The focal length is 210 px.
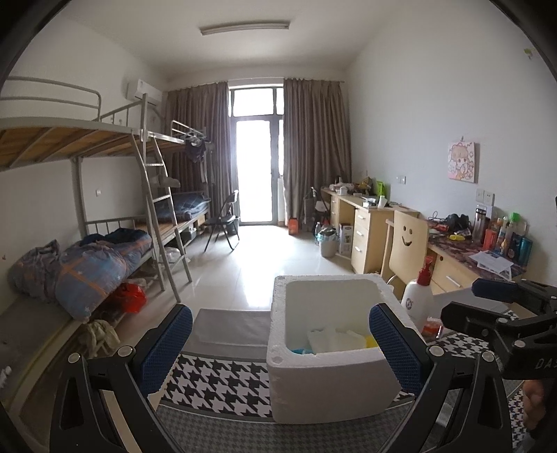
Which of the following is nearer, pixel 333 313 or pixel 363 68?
pixel 333 313

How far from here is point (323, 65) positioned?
2852 millimetres

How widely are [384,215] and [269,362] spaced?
5.942 feet

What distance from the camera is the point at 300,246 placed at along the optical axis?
2986 mm

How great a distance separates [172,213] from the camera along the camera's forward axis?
182.2 centimetres

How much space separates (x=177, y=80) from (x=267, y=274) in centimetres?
389.2

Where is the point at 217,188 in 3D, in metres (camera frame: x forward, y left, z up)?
(3.503, 1.088, 0.930)

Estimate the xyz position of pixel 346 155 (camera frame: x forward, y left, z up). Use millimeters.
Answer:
(3452, -1172, 1542)

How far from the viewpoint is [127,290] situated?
1.400m

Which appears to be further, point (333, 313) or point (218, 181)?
point (218, 181)

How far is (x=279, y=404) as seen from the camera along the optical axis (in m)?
0.202

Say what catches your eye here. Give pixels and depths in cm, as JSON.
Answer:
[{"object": "houndstooth-patterned table", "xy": [222, 383], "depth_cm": 30.0}, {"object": "white foam box", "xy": [327, 387], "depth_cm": 18.4}]

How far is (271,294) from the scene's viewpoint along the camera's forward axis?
74.64 inches

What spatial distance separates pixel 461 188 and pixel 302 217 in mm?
2609

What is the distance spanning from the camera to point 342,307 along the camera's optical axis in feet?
1.093

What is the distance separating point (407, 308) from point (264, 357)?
11.28 inches

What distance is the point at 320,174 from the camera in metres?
3.585

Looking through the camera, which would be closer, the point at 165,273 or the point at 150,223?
the point at 150,223
